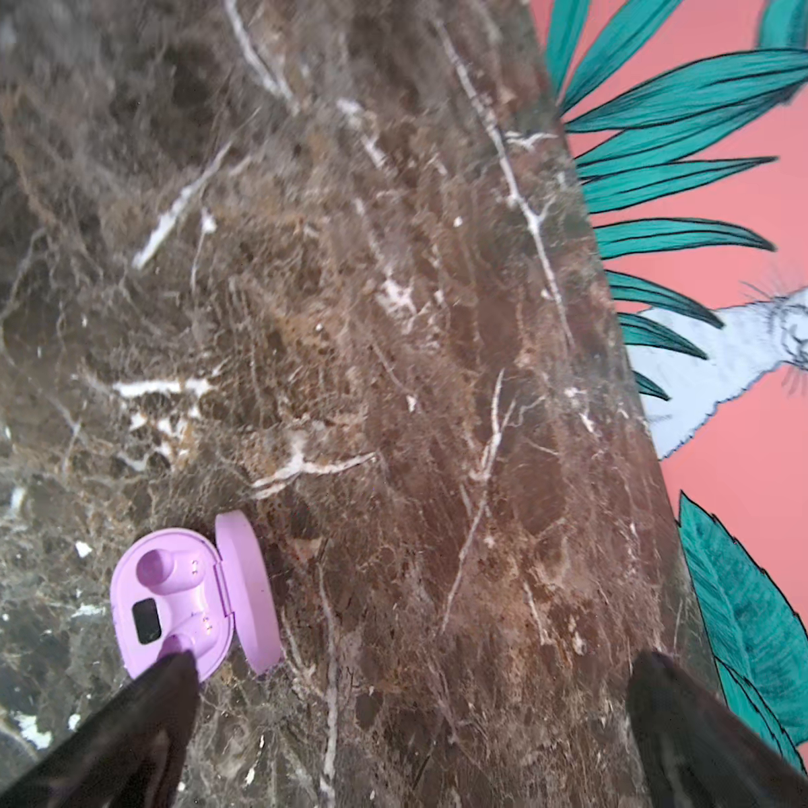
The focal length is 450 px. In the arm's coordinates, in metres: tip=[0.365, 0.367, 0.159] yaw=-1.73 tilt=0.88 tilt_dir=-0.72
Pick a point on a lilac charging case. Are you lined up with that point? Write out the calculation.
Lilac charging case: pixel (188, 590)
Where the gripper would land if it went straight down: (269, 619)
Error right in the image ≈ -0.024 m
Error up in the image ≈ 0.008 m
Image right, in the arm's axes = (cos(yaw), sin(yaw)) = (cos(-1.73), sin(-1.73)) = (-0.159, -0.987)
Image up, in the arm's axes = (-sin(yaw), cos(yaw)) = (0.987, -0.159)
Move = error right × image right + error up × image up = -0.024 × (-0.159, -0.987) + 0.008 × (0.987, -0.159) = (0.012, 0.022) m
Target = tip + move = (0.365, 0.367) + (0.012, 0.022) = (0.377, 0.389) m
Distance to move = √(0.012² + 0.022²) = 0.025 m
Lined up (within 0.02 m)? 0.025 ≥ 0.02, so no
